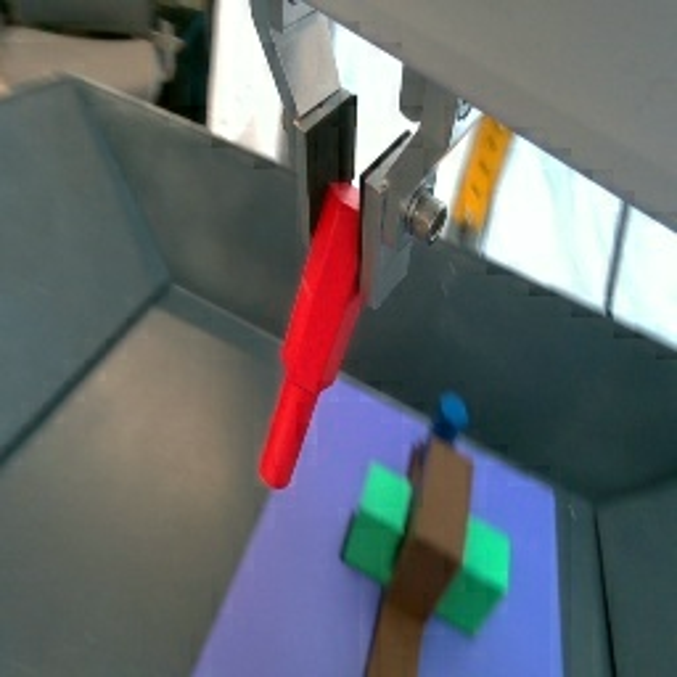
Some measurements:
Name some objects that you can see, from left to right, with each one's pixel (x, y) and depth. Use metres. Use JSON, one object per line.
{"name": "gray bin", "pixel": [149, 263], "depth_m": 0.506}
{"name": "purple board", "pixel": [292, 606], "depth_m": 0.281}
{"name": "green block", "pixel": [376, 527], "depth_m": 0.274}
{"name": "brown wooden block", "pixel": [395, 651], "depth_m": 0.266}
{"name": "brown wooden block", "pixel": [419, 453], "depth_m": 0.358}
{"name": "brown wooden block", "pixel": [429, 556], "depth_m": 0.243}
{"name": "green block", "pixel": [482, 580], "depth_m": 0.259}
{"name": "yellow ruler", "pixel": [490, 146], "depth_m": 0.410}

